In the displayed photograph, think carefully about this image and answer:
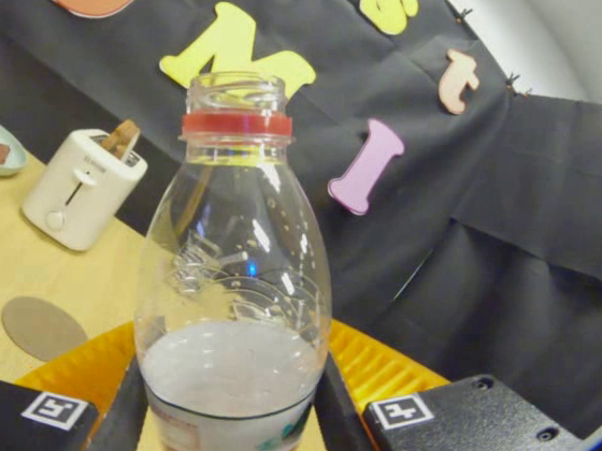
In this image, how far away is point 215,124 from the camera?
8.6 cm

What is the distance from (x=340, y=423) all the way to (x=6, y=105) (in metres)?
0.865

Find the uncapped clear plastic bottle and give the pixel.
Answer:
[232,289]

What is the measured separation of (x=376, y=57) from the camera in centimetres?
91.1

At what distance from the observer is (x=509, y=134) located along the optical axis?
116.2 cm

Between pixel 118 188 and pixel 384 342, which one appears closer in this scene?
pixel 118 188

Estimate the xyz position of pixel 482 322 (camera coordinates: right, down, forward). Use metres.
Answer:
(0.565, 0.351, 0.940)

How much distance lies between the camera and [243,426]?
89 mm

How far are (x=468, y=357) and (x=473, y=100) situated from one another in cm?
99.2

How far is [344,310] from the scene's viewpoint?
1.060m

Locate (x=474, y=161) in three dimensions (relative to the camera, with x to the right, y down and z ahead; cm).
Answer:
(64.6, -23.9, 116.2)

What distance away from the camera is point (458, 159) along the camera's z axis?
112.3 centimetres

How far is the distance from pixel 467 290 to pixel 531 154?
1.976ft

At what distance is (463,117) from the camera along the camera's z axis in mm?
1108

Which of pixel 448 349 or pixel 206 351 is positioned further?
pixel 448 349

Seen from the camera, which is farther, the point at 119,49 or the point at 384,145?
the point at 384,145

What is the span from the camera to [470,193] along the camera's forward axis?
114.9 centimetres

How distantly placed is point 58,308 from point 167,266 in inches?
11.83
